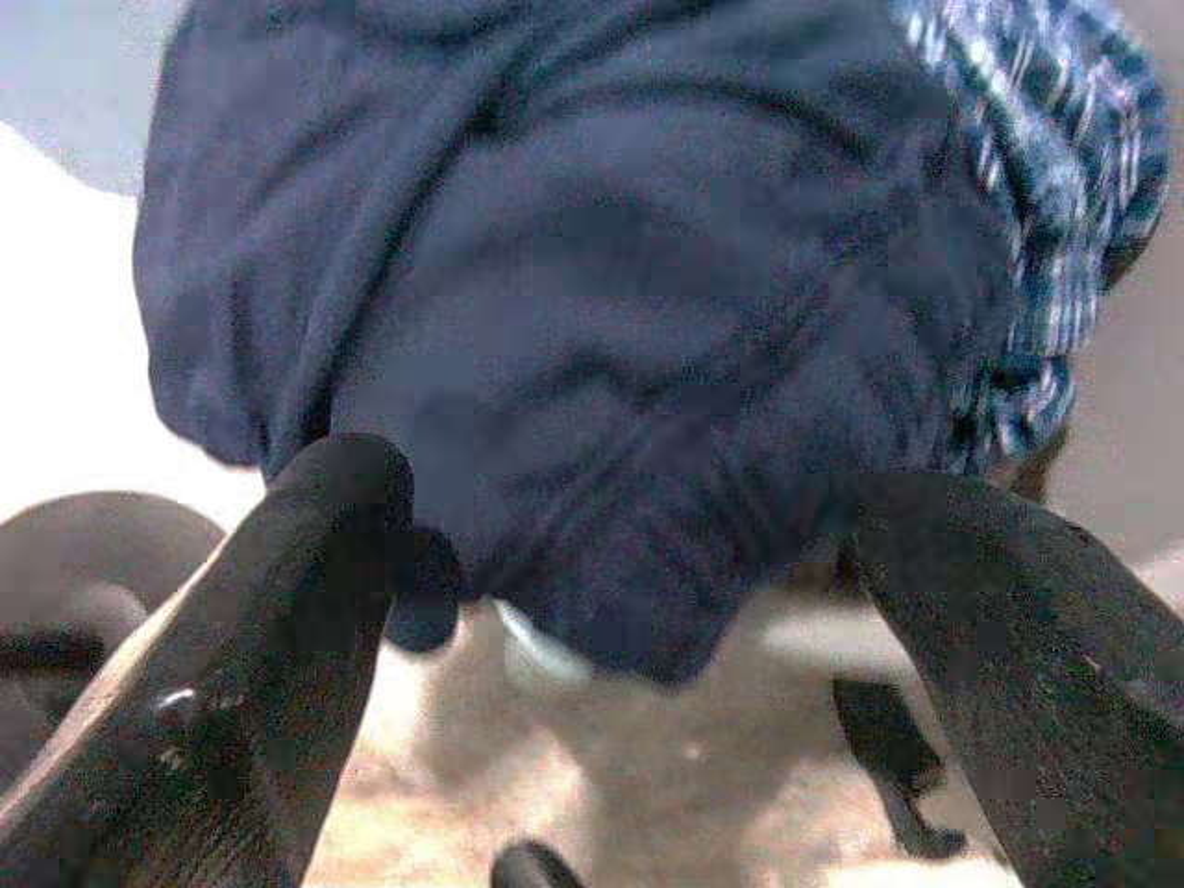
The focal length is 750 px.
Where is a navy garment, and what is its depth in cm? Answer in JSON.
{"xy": [652, 267], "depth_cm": 14.8}
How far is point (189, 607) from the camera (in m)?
0.063
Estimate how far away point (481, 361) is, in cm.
14.8
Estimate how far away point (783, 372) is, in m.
0.157
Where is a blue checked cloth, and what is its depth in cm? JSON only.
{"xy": [1049, 78], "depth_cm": 21.6}
